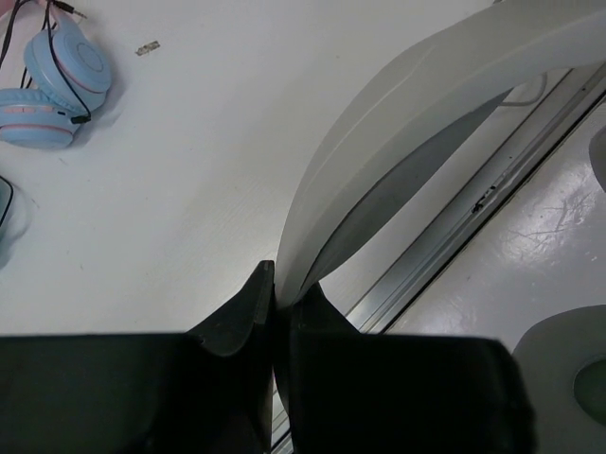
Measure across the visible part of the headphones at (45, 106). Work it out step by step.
Physical size ≈ 13.7 cm
Endpoints: (25, 145), (83, 36)
Size in pixels = sqrt((83 - 25)^2 + (145 - 36)^2) = 123 px
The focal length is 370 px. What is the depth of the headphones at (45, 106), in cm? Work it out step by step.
Depth = focal length * physical size / size in pixels = 370 * 13.7 / 123 = 41.2 cm
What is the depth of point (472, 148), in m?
0.389
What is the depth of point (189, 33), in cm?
43.6
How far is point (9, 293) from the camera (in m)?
0.464
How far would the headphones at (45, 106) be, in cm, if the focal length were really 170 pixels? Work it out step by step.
Depth = focal length * physical size / size in pixels = 170 * 13.7 / 123 = 18.9 cm
